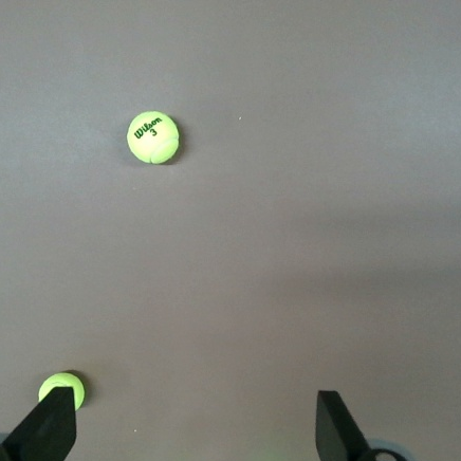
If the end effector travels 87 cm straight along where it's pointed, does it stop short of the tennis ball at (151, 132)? No.
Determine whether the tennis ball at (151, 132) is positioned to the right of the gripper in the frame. No.
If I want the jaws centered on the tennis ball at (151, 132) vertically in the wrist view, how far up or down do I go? 19.2 cm up.
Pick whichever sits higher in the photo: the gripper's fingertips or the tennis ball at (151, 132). The tennis ball at (151, 132).
